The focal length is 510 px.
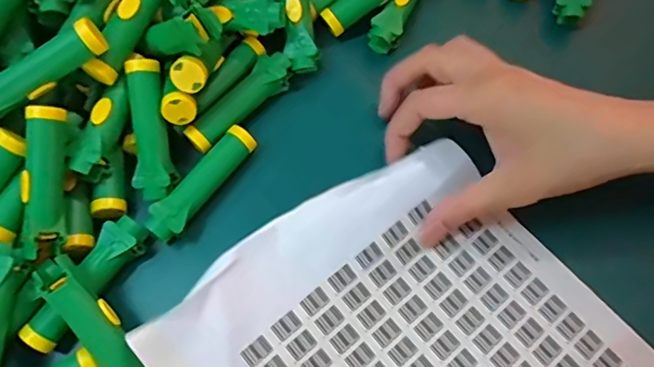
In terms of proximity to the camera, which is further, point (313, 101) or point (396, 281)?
point (313, 101)

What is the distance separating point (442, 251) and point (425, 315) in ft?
0.127

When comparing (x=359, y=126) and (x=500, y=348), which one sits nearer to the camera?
(x=500, y=348)

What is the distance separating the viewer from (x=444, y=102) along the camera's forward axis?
0.281 meters

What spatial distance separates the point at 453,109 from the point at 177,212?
16.7cm

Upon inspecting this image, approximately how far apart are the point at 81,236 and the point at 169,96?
0.309 feet

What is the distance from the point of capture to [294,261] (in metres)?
0.280

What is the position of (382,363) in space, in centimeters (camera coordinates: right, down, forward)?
(3.1, 9.9, 27.5)

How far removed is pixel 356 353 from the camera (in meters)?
0.276

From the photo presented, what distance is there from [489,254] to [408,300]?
0.057 meters

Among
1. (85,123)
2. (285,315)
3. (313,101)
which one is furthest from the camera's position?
(313,101)

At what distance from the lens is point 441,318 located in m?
0.283

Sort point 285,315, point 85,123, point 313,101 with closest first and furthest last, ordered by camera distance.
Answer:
point 285,315 → point 85,123 → point 313,101

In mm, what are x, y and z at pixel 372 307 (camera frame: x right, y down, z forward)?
(26, 70, 284)

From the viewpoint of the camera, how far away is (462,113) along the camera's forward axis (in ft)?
0.906

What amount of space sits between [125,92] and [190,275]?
11.5 centimetres

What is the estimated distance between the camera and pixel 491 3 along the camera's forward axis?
1.264ft

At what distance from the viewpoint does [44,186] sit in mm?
276

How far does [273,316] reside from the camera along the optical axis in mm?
272

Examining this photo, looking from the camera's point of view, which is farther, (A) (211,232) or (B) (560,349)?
(A) (211,232)

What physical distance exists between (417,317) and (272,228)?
0.314 ft

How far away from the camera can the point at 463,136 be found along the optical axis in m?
0.302

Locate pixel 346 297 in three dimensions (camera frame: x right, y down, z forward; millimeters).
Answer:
(11, 64, 284)
